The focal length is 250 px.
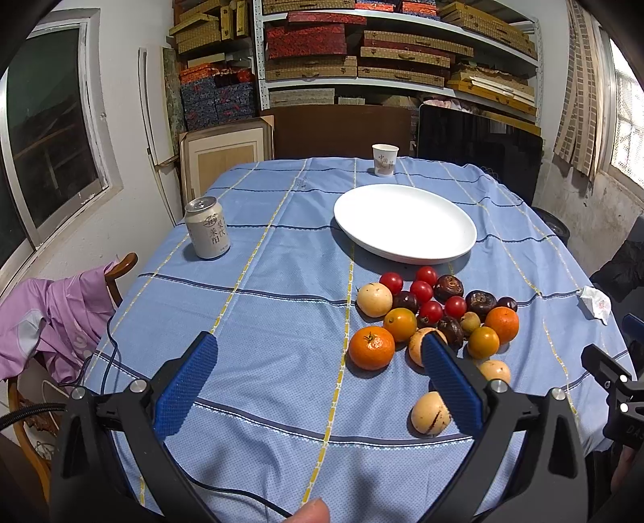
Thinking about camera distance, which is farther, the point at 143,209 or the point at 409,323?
the point at 143,209

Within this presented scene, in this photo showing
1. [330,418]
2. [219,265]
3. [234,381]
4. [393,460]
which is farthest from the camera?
[219,265]

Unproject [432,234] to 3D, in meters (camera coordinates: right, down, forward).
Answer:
(0.205, -0.055, 0.408)

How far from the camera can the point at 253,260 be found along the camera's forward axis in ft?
1.245

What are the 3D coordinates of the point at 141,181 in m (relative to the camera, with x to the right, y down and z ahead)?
(-1.050, -0.499, 1.130)

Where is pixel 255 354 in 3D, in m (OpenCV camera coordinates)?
(-0.069, 0.097, 0.254)

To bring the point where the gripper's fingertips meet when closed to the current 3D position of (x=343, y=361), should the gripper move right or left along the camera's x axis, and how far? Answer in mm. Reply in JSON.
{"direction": "right", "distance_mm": 27}

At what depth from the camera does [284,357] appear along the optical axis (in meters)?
0.251

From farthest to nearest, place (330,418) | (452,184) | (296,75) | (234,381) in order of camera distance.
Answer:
(296,75), (452,184), (234,381), (330,418)

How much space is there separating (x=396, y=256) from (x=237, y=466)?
0.310 metres

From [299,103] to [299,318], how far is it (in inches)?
56.80

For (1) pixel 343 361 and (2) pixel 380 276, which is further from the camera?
(2) pixel 380 276

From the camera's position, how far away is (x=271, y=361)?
24.7 cm

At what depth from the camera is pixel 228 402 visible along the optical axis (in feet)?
0.675

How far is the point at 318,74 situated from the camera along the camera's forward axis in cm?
111.4

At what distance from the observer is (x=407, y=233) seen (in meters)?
0.412

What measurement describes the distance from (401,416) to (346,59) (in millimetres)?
1565

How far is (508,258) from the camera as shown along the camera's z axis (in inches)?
14.16

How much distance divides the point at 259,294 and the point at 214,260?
118mm

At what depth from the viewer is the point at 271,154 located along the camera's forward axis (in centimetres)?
135.5

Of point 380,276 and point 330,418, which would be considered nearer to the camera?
point 330,418

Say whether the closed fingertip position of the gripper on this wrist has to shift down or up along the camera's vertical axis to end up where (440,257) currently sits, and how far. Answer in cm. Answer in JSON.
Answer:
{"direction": "up", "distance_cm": 4.6}

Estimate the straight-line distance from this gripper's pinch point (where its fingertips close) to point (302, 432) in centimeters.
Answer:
12.7

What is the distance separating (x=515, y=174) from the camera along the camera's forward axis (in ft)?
3.996

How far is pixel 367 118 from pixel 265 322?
4.556ft

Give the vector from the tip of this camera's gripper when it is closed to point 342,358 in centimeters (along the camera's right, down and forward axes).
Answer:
(2.6, 6.3, 11.7)

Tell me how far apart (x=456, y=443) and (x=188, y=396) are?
22.4 centimetres
